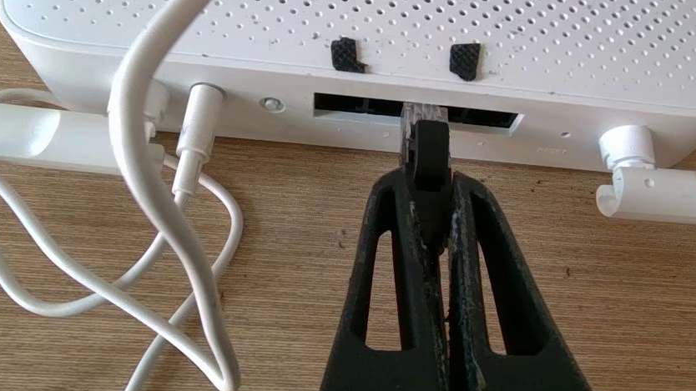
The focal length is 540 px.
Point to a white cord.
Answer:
(157, 180)

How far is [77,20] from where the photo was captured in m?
0.14

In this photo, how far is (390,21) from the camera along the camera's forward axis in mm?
149

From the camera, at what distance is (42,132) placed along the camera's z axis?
0.14m

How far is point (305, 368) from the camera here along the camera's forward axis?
0.15 meters

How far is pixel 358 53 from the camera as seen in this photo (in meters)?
0.14

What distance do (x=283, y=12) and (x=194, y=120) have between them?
0.04 m

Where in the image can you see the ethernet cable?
[431, 147]

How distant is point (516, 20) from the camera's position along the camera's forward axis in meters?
0.15

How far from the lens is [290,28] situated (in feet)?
0.48

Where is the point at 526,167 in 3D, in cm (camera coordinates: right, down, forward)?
(6.0, -0.9, 18.0)

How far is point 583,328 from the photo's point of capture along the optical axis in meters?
0.16

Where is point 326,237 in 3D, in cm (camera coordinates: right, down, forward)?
(-0.6, 1.3, 16.2)

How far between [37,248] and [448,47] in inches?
4.97

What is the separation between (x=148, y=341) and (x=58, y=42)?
80 millimetres

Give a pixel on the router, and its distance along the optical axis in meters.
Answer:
(382, 5), 0.150 meters

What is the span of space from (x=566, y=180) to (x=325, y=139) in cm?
8.2
